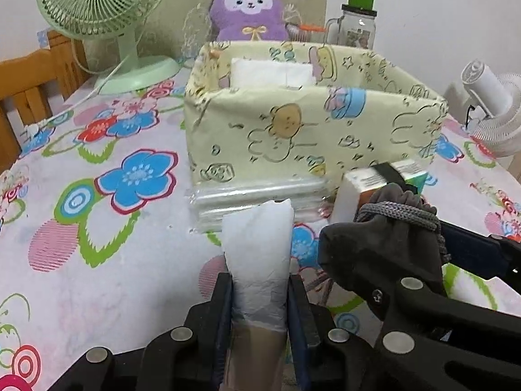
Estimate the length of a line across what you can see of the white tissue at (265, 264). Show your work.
Actual span ≈ 2.6 cm
Endpoints: (226, 262), (289, 266)
Span in the image = √((289 - 226)² + (266 - 262)²) = 63 px
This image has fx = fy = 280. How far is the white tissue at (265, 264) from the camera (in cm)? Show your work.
Distance = focal length × actual span / span in the image = 280 × 2.6 / 63 = 11.6 cm
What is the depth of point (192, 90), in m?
0.154
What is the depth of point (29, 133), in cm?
32.2
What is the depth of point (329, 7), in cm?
51.2
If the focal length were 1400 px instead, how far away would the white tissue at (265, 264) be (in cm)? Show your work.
Distance = focal length × actual span / span in the image = 1400 × 2.6 / 63 = 57.8 cm
